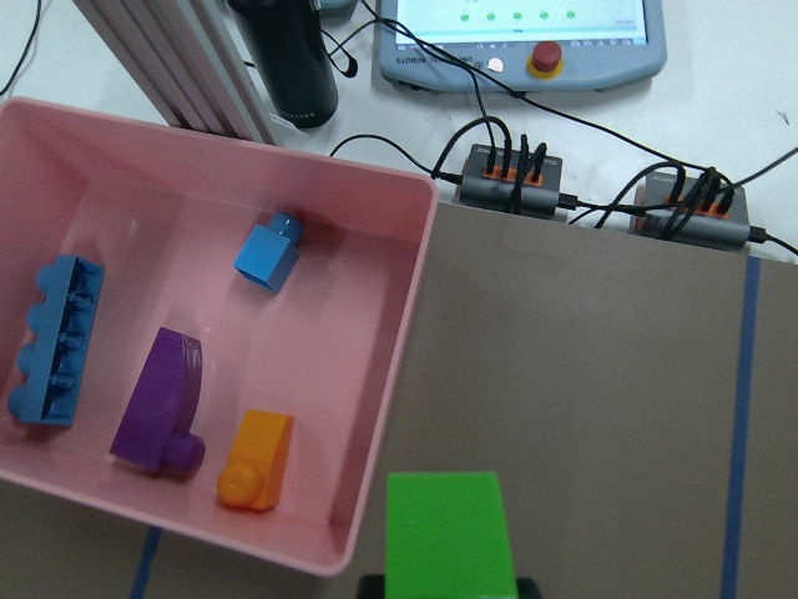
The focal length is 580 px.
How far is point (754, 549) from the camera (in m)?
0.391
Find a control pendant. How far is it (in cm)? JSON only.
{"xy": [525, 38], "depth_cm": 61.2}
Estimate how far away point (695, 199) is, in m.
0.498
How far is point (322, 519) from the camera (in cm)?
41.1
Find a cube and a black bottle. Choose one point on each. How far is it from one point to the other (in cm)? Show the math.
Cube: pixel (449, 534), depth ≈ 15.3 cm
Black bottle: pixel (293, 61), depth ≈ 53.0 cm
Gap across the image ≈ 30.1 cm
Depth gap = 53.0 − 15.3 = 37.7 cm
Straight-line distance = √(gap across the image² + depth gap²) = √(30.1² + 37.7²) = 48.2 cm
